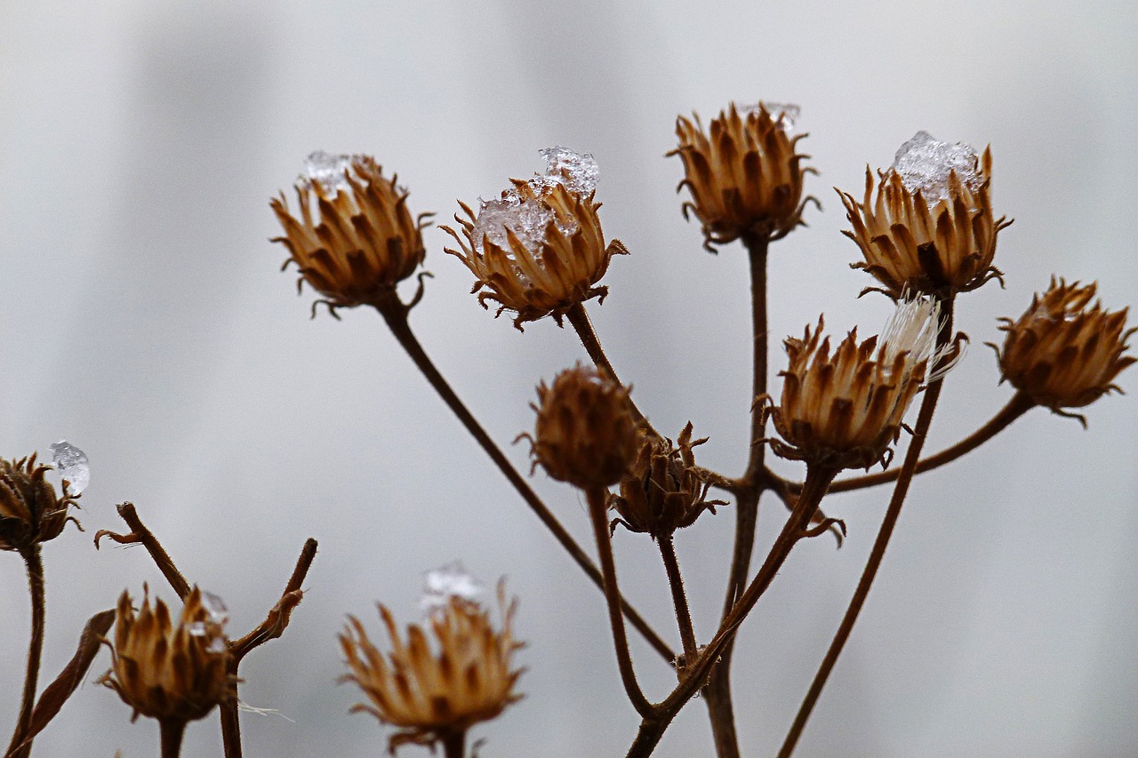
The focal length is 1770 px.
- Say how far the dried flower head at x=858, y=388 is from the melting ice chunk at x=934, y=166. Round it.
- 2 centimeters.
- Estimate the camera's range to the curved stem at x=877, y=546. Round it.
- 11 centimeters.
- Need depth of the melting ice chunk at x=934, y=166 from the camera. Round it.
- 11 centimeters.
